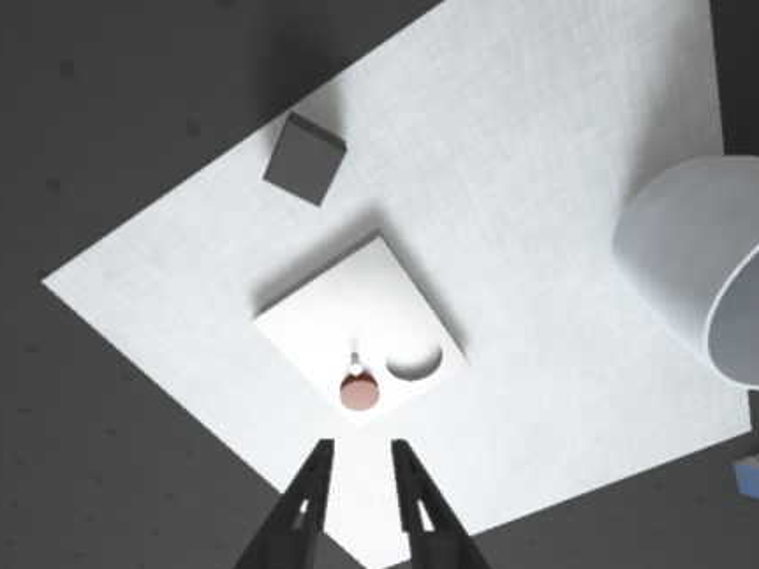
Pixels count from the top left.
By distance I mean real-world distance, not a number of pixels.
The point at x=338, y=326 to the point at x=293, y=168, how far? Roughly 8.8 cm.
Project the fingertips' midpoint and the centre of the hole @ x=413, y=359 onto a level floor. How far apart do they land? Roughly 5.5 cm.
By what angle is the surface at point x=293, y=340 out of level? Roughly 0°.
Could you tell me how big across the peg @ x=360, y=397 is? Roughly 2.4 cm.
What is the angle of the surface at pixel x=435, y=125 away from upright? Roughly 90°.
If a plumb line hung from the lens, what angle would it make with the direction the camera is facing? Roughly 27°.
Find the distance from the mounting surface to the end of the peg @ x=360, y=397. Roughly 0.7 cm.
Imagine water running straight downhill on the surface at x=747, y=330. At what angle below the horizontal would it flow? Roughly 84°.
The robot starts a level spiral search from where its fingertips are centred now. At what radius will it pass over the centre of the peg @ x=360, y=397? Roughly 6.1 cm.
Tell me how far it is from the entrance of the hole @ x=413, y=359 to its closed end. Roughly 0.7 cm.
